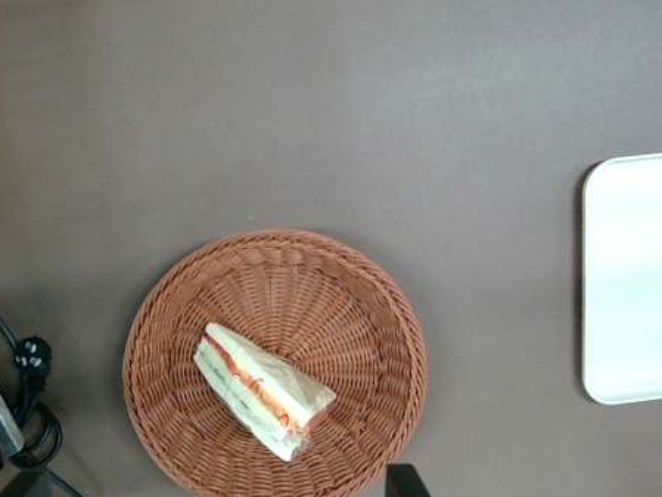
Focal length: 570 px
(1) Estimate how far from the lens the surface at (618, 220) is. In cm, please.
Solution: 61.2 cm.
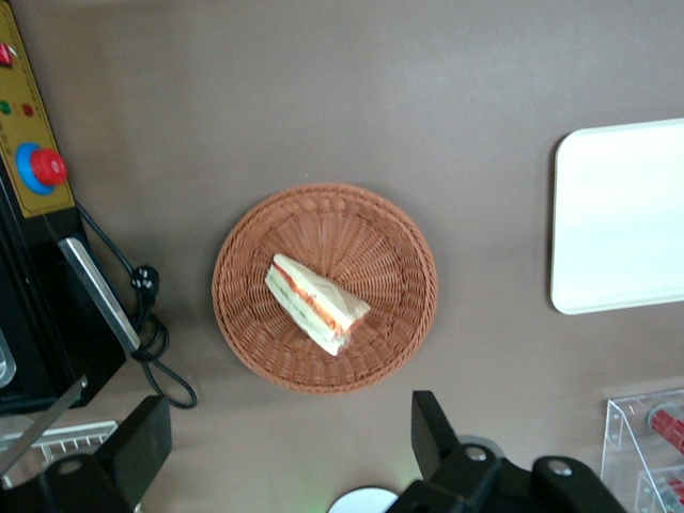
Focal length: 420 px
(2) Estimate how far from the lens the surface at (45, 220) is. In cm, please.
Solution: 47.2 cm.
